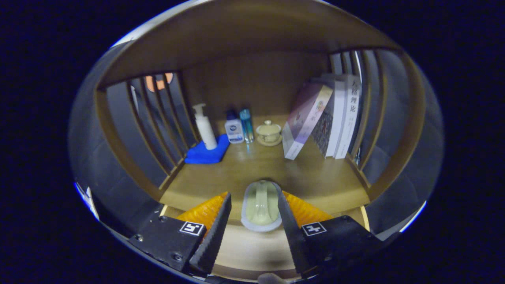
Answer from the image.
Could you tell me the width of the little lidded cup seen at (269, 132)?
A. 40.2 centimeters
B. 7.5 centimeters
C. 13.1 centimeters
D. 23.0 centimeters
B

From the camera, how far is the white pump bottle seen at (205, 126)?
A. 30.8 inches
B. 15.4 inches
B

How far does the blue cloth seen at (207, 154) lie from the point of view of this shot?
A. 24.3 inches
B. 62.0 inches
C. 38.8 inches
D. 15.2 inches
D

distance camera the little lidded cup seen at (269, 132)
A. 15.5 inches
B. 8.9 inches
A

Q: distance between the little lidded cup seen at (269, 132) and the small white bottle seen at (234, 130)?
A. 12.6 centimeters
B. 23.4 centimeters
A

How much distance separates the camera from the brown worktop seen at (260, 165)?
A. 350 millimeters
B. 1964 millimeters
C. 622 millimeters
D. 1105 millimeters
A

